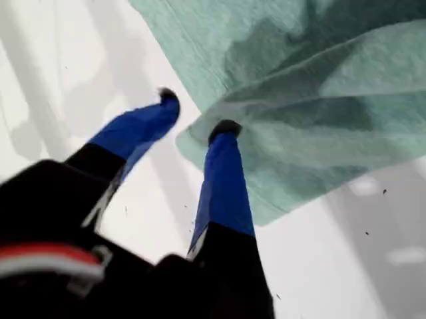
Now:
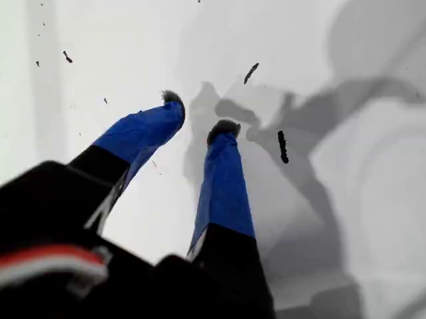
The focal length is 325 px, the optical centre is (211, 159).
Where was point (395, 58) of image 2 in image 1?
out of view
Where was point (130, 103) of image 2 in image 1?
[295, 279]
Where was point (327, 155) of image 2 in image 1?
out of view
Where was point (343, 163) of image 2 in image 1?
out of view
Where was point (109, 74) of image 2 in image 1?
[269, 256]
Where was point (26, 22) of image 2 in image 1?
[180, 212]
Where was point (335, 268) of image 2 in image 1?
out of view
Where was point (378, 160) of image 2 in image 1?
out of view
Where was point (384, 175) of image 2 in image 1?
out of view
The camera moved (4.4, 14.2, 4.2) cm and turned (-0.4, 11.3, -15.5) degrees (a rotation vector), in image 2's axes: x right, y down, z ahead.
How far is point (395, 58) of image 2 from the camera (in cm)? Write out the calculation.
Same point in image 1: out of view, so can't triangulate
Depth by eye ≈ 14.7 cm
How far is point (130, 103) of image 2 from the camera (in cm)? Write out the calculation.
Same point in image 1: (295, 279)
Lens distortion: small
With the camera's turn undone = (295, 279) rotated by (0.4, -11.3, 15.5) degrees = (196, 283)
Shift in y = 283 - 103 = 180 px
Pixels from centre = 283 - 159 = 124 px
Depth = (focal length × move down - pixels from centre × move ahead) / shift = (325 × 14.2 - 124 × 4.2) / 180 = (4615 - 520.8) / 180 = 4094.2 / 180 = 22.7 cm
